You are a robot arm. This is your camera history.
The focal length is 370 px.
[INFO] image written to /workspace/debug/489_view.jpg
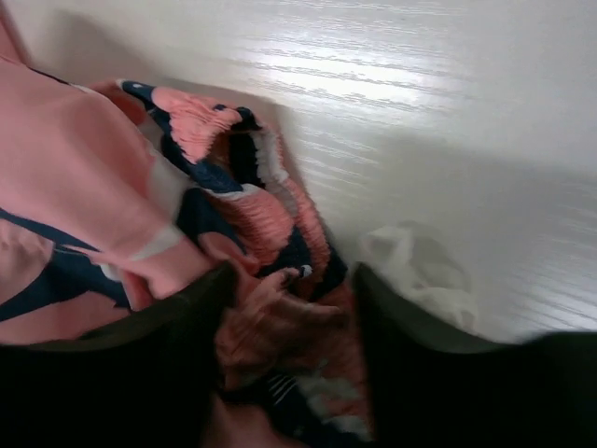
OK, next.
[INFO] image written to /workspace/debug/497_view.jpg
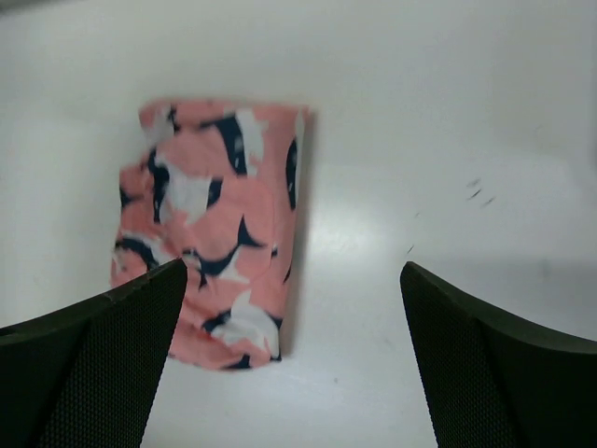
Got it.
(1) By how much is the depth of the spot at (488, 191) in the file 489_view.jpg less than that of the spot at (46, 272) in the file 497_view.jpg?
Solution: 440 millimeters.
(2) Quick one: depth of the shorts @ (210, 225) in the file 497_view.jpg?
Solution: 415 millimeters.
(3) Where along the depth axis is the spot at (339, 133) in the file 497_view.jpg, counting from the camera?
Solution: 402 millimeters.
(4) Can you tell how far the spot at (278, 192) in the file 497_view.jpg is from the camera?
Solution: 383 millimeters.
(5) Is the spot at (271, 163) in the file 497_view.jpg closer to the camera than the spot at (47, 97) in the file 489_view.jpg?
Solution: No.
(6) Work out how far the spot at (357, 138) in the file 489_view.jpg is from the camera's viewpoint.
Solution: 140 millimeters.
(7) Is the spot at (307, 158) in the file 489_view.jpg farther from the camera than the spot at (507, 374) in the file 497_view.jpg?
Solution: Yes.
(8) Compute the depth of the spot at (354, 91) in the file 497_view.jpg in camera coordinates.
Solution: 398 millimeters.
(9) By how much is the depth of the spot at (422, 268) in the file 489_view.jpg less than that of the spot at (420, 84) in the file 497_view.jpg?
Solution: 229 millimeters.
